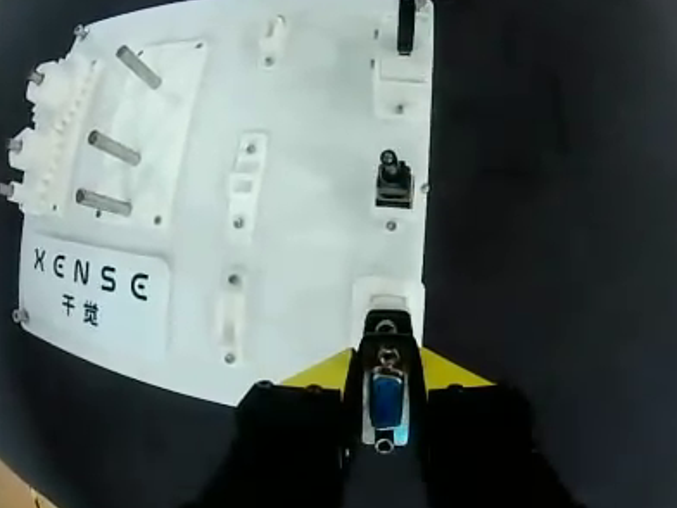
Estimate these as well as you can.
Is the plug seen at (384, 401) farther from the camera than the white socket seen at (387, 296), or is it the other way around?
Answer: the white socket
Q: distance between the spot at (396, 317) and the spot at (287, 323)?
Answer: 3.1in
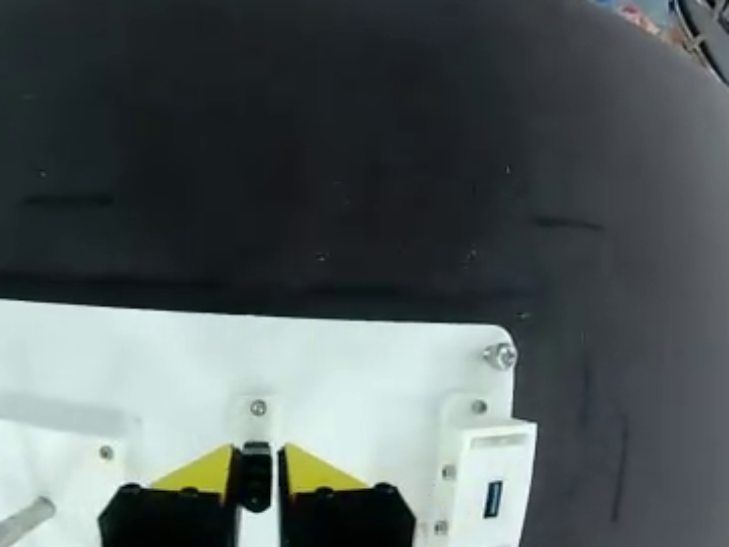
Is the usb connector seen at (253, 479) farther from the camera than the usb socket seen at (491, 503), or is it the other way around?
Answer: the usb socket
Q: distance between the usb socket seen at (491, 503) and the usb connector seen at (253, 479)?
Answer: 3.1in
